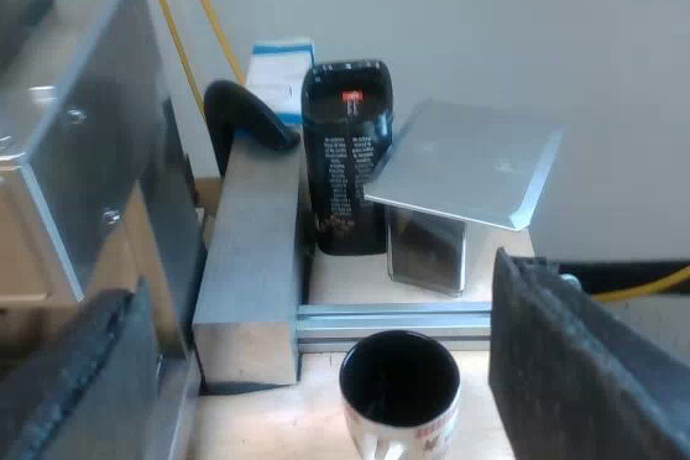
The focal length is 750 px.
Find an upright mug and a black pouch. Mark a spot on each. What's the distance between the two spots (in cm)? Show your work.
Upright mug: at (400, 392), depth ≈ 56.7 cm
Black pouch: at (348, 157), depth ≈ 67.9 cm
Gap across the image ≈ 18.2 cm
Depth gap = 67.9 - 56.7 = 11.2 cm
Straight-line distance = √(gap across the image² + depth gap²) = √(18.2² + 11.2²) = 21.4 cm
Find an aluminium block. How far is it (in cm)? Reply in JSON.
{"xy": [251, 262], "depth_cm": 64.5}
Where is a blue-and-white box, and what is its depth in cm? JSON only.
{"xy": [280, 64], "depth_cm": 91.8}
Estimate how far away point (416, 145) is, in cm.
67.7
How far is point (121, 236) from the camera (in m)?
0.535
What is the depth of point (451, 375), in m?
0.516
